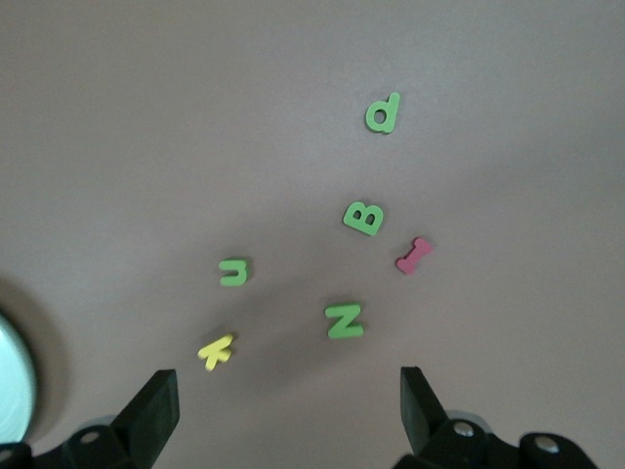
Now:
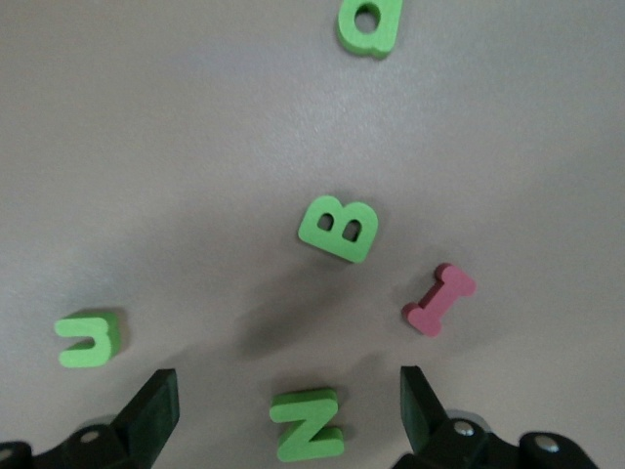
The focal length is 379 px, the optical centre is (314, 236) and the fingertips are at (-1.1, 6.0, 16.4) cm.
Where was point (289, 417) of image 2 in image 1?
[335, 314]
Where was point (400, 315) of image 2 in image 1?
[393, 263]
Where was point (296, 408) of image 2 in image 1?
[338, 310]
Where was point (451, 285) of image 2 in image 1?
[420, 248]
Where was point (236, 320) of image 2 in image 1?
[309, 265]
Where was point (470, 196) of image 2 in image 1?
[431, 203]
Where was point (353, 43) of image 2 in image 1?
[372, 128]
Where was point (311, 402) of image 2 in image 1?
[346, 306]
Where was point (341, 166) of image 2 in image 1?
[365, 186]
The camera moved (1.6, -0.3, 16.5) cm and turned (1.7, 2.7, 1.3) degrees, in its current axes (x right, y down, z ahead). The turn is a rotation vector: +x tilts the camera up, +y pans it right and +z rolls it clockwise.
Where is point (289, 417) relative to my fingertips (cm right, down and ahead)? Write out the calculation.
Same point in image 1: (335, 314)
Lens distortion: small
With the camera's turn undone = (335, 314) rotated by (-1.7, -2.7, -1.3) degrees = (319, 325)
Parallax in y = 325 − 417 = -92 px
Pixels from centre = 325 − 236 = 89 px
Depth = (focal length × move down − pixels from centre × move ahead) / parallax = (379 × (-0.3) − 89 × 16.5) / (-92) = (-113.7 − 1468.5) / (-92) = -1582.2 / (-92) = 17.2 cm
Right of the camera = (x − centre x) × depth / focal length = (289 − 314) × 17.2 / 379 = -1.1 cm
Down from the camera = (y − centre y) × depth / focal length = (417 − 236) × 17.2 / 379 = 8.2 cm
From the fingertips = (right, down, depth) − fingertips = (-1.1, 8.2, 17.2) − (-1.1, 6.0, 16.4) = (0.0, 2.2, 0.8) cm
Would closing now pinch that exact spot? no
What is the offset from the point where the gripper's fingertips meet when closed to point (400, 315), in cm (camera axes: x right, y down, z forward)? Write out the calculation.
Same point in image 1: (393, 263)
Lens distortion: small
With the camera's turn undone = (393, 263) rotated by (-1.7, -2.7, -1.3) degrees = (375, 272)
Parallax in y = 272 − 315 = -43 px
Pixels from centre = 272 − 236 = 36 px
Depth = (focal length × move down − pixels from centre × move ahead) / parallax = (379 × (-0.3) − 36 × 16.5) / (-43) = (-113.7 − 594) / (-43) = -707.7 / (-43) = 16.5 cm
Right of the camera = (x − centre x) × depth / focal length = (400 − 314) × 16.5 / 379 = 3.7 cm
Down from the camera = (y − centre y) × depth / focal length = (315 − 236) × 16.5 / 379 = 3.4 cm
From the fingertips = (right, down, depth) − fingertips = (3.7, 3.4, 16.5) − (-1.1, 6.0, 16.4) = (4.8, -2.6, 0.1) cm
Would closing now pinch that exact spot? no
